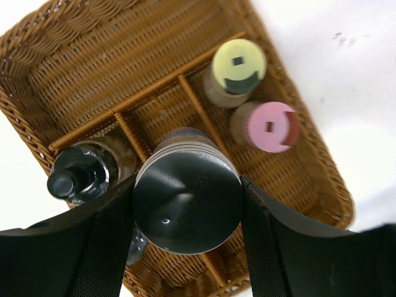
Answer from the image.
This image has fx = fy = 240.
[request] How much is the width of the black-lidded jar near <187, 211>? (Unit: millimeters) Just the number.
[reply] 60
